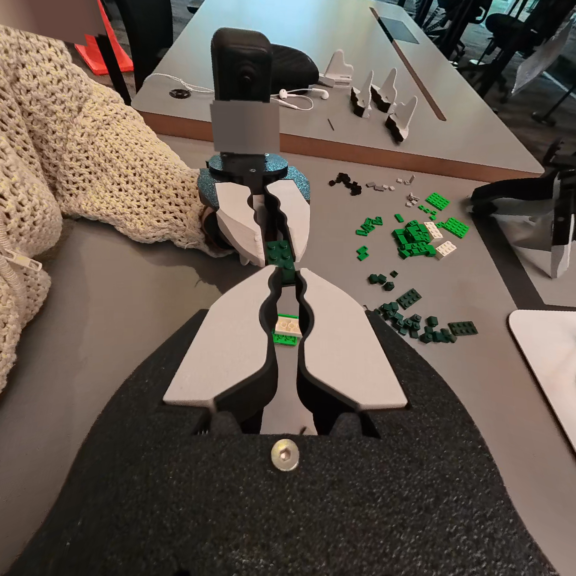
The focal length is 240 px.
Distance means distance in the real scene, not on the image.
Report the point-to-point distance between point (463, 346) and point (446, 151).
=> 38 centimeters
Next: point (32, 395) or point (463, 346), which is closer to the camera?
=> point (32, 395)
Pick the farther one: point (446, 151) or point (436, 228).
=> point (446, 151)
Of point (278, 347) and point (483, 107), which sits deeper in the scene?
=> point (483, 107)
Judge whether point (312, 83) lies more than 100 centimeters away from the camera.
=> no
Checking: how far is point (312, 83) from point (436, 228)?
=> 38 centimeters
